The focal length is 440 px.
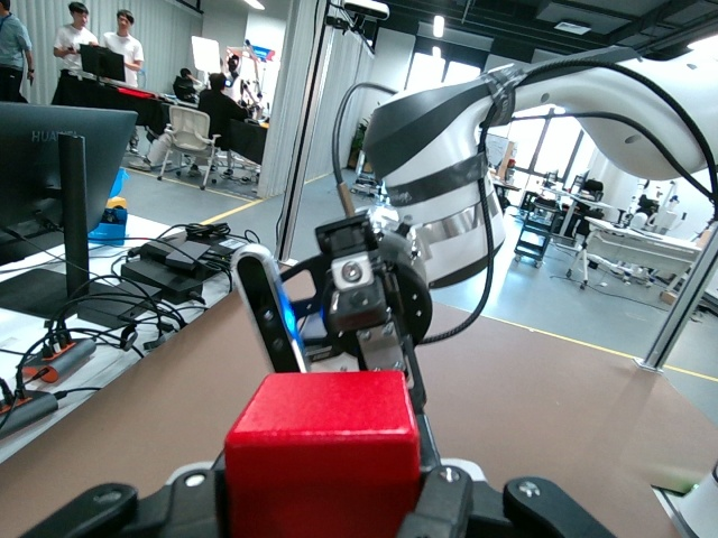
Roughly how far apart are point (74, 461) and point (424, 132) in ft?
1.947

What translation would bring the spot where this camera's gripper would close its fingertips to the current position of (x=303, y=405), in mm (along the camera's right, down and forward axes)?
(-8, -21, -28)

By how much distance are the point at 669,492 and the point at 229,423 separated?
0.786 meters

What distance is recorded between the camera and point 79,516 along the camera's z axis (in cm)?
10.0

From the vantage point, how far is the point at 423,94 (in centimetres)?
39.1

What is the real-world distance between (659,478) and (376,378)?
3.049 feet

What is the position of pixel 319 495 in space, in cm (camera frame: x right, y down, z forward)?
(-1.2, 6.1, 11.8)

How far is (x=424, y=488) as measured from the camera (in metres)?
0.111

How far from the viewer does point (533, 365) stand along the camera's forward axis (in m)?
1.150

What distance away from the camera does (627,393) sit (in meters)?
1.119

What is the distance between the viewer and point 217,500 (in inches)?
4.44

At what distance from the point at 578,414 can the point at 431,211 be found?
0.794m

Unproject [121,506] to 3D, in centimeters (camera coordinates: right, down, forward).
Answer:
(-5.9, 5.7, 10.6)

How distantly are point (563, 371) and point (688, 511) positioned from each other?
460mm

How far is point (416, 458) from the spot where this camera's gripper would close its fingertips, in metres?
0.055

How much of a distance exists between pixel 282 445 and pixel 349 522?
28mm

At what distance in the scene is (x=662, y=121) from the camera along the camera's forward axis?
39.0 cm

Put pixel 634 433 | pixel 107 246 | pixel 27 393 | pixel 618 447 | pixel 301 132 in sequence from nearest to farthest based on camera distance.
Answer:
1. pixel 27 393
2. pixel 618 447
3. pixel 634 433
4. pixel 107 246
5. pixel 301 132

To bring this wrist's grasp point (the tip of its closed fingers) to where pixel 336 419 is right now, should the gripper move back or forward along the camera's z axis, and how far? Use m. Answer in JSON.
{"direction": "back", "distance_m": 0.038}

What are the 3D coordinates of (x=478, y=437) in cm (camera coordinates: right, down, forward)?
(21.4, 30.3, 80.1)

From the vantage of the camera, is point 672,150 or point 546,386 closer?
point 672,150

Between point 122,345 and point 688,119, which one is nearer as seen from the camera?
point 688,119

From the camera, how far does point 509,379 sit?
104.4cm

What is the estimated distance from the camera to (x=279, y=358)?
27.3cm

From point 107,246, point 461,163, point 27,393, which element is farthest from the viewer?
point 107,246

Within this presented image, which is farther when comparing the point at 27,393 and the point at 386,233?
the point at 27,393

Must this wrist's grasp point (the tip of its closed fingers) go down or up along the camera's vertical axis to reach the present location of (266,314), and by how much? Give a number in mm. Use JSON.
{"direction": "up", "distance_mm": 37}
